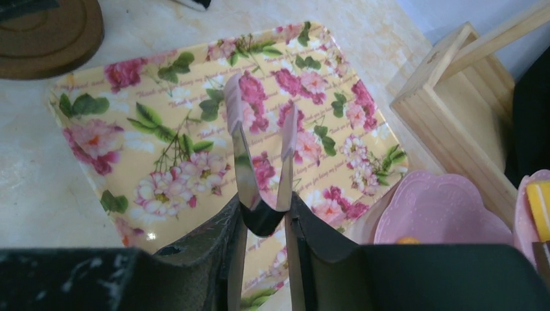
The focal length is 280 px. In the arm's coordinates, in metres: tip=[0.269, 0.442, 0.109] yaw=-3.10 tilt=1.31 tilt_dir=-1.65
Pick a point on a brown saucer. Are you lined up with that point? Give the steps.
Brown saucer: pixel (52, 38)
Spot straight below the gripper: (221, 224)
Offset right in the image: about -0.143 m
Offset up in the image: about 0.122 m
Image right, in the arm's axes = (cos(yaw), sin(yaw)) = (cos(-3.10), sin(-3.10)) = (-0.999, -0.042)
Image up, in the arm's axes = (-sin(yaw), cos(yaw)) = (0.042, -0.999)
Move = offset right * image right + offset up * image up = -0.143 * (-0.999, -0.042) + 0.122 * (0.042, -0.999) = (0.148, -0.116) m
Target = tip + move = (0.269, 0.442) + (0.148, -0.116) = (0.417, 0.326) m
Length of the move = sqrt(0.148^2 + (-0.116)^2) = 0.188 m
Lined up (within 0.02 m)? 0.188 >= 0.02, so no
